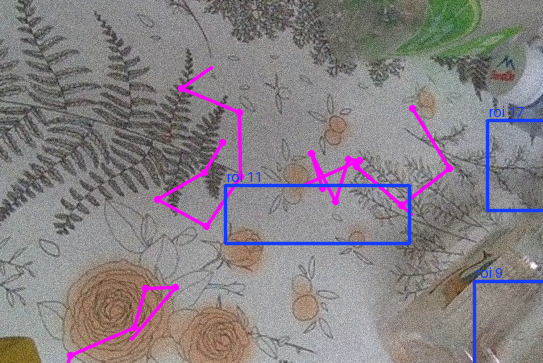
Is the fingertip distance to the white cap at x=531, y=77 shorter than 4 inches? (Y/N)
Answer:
N
